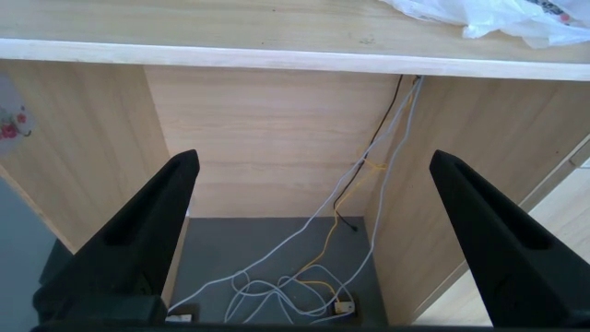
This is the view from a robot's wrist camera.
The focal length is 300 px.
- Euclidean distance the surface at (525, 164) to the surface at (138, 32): 58.4 cm
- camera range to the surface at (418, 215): 84.8 cm
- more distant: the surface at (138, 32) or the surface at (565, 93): the surface at (565, 93)
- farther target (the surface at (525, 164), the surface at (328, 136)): the surface at (328, 136)
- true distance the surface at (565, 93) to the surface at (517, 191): 16.8 cm
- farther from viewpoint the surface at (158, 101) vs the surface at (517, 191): the surface at (158, 101)
